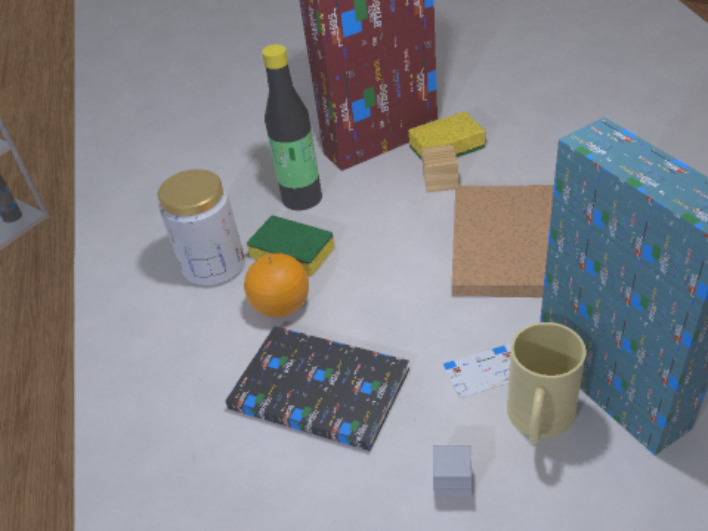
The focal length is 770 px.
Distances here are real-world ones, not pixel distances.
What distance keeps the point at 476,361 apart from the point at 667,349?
9.90 inches

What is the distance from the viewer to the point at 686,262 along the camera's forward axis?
0.622 meters

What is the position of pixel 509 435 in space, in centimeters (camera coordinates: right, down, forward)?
(16.7, 18.2, 81.3)

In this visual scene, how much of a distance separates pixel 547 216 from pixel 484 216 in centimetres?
8.5

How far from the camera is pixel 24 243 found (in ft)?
7.941

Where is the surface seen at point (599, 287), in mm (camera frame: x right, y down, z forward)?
(238, 21, 739)

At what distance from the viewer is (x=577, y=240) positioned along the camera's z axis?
29.09 inches

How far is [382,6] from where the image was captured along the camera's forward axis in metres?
1.074

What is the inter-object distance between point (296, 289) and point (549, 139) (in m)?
0.508

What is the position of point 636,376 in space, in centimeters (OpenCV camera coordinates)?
(27.9, 10.9, 74.6)

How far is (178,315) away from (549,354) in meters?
0.473

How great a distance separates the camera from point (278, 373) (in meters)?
0.893

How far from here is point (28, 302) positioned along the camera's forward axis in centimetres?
221.9

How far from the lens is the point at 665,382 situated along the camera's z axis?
2.326 ft

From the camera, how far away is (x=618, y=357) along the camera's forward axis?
29.86 inches

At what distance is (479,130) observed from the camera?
3.883ft
